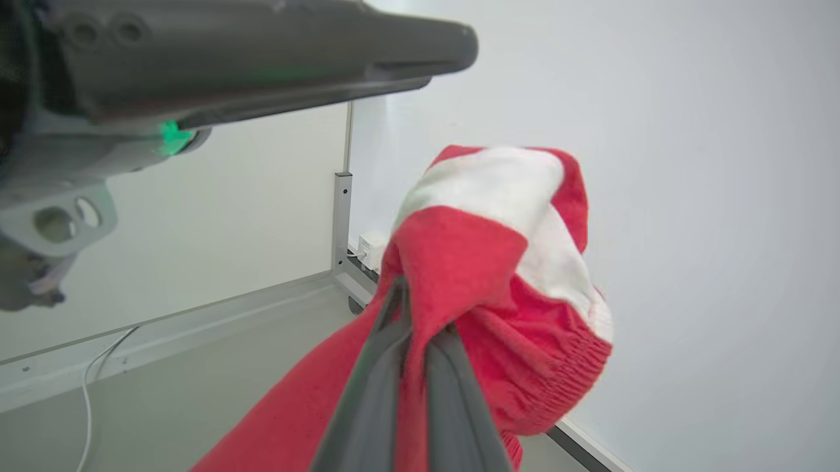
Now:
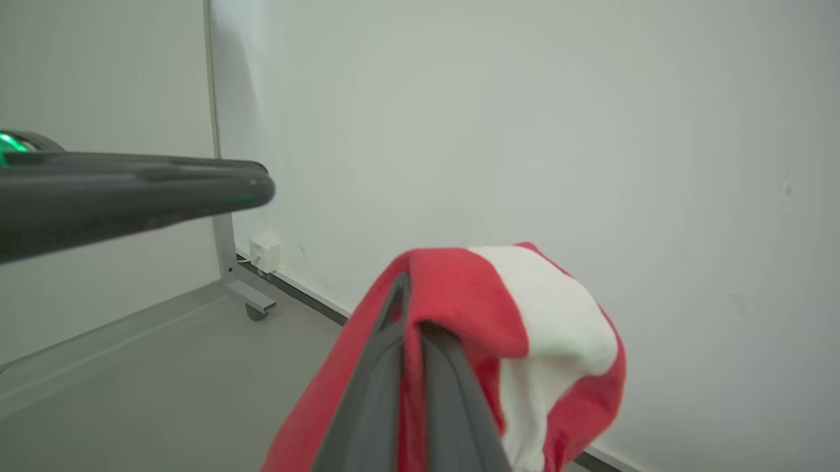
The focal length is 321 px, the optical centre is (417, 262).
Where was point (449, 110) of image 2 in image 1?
[605, 127]
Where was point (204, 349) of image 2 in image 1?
[309, 334]
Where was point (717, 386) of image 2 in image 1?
out of view
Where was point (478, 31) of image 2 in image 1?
[657, 41]
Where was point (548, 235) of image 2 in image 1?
[711, 285]
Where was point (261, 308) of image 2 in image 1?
[362, 303]
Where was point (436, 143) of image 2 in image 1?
[581, 162]
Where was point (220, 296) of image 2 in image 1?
[327, 285]
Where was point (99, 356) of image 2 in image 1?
[224, 324]
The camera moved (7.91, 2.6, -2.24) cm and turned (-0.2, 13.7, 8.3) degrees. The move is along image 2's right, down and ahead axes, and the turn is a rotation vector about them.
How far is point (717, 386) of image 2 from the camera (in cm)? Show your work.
Same point in image 1: out of view, so can't triangulate
Depth ≈ 47.4 cm
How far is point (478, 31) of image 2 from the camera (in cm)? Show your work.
Same point in image 1: (657, 41)
Lens distortion: too large to triangulate
Depth ≈ 50.5 cm
